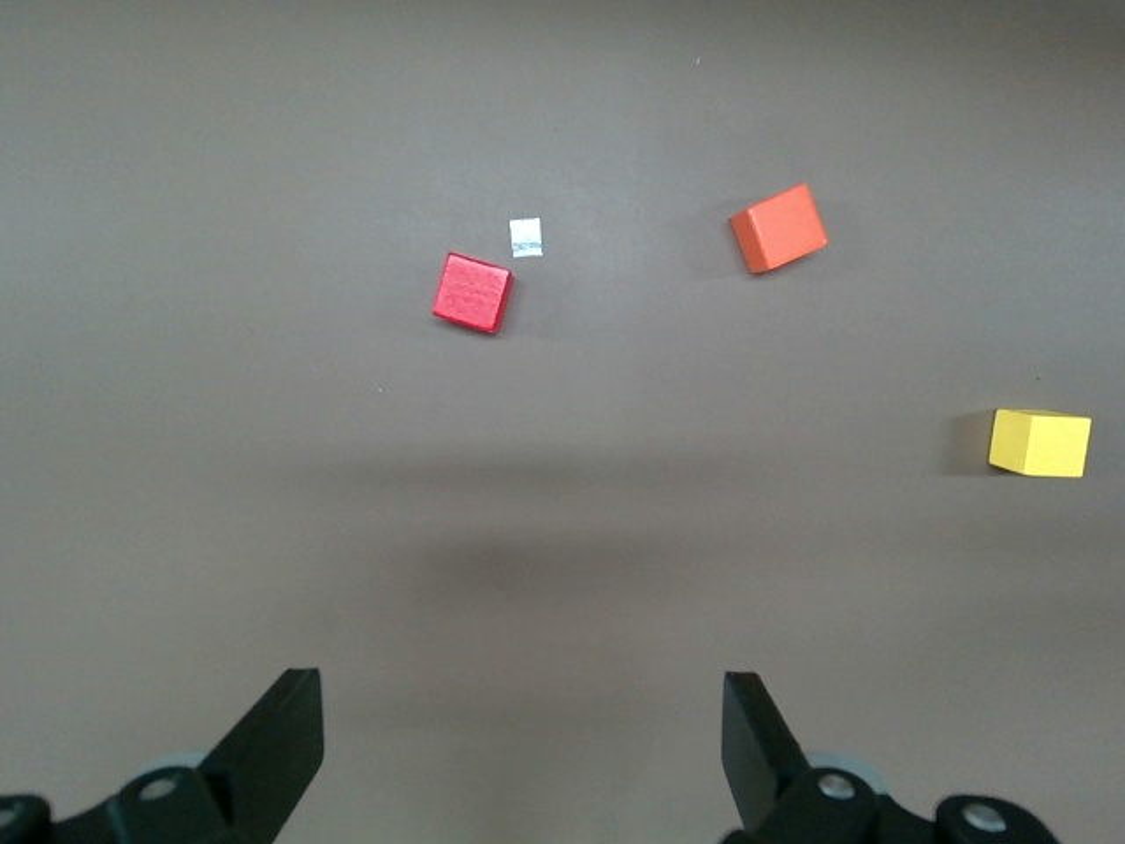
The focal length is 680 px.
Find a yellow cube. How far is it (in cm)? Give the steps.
Pixel: (1037, 442)
Opposite edges: (1035, 477), (1043, 413)
Apparent span = sqrt((1043 - 1035)^2 + (477 - 413)^2) = 64 px
True span: about 5.2 cm
Depth = focal length * true span / apparent span = 680 * 5.2 / 64 = 55.2 cm
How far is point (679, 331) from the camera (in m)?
0.571
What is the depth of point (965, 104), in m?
0.549
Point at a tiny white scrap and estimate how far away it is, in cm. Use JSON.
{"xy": [524, 238], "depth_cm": 55.5}
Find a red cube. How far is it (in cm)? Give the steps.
Pixel: (471, 292)
Opposite edges: (438, 284), (505, 303)
Apparent span = sqrt((505 - 438)^2 + (303 - 284)^2) = 70 px
True span: about 5.3 cm
Depth = focal length * true span / apparent span = 680 * 5.3 / 70 = 51.5 cm
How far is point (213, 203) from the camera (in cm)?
54.2
